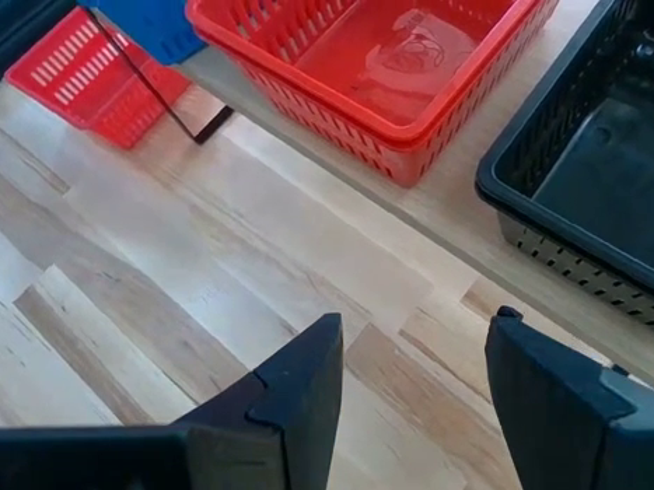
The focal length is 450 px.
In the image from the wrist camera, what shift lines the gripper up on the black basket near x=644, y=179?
Move 10.5 centimeters to the right and 1.8 centimeters up to align with the black basket near x=644, y=179.
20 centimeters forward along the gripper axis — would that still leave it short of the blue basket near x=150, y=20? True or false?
False.
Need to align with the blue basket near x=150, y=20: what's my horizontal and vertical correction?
Shift 12.5 centimeters to the left and 8.7 centimeters up.
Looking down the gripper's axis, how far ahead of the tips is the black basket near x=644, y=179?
I'd say 9.5 centimeters.
